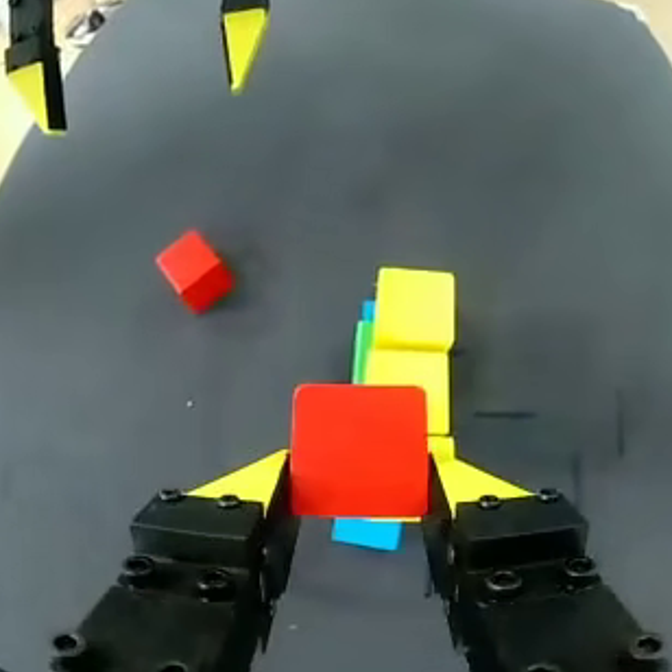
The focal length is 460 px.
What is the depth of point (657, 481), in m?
0.228
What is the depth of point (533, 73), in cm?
38.2
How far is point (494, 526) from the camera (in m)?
0.072
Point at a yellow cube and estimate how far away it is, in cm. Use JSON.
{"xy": [413, 300], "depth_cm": 17.7}
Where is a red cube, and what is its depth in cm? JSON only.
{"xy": [358, 457], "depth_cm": 9.2}
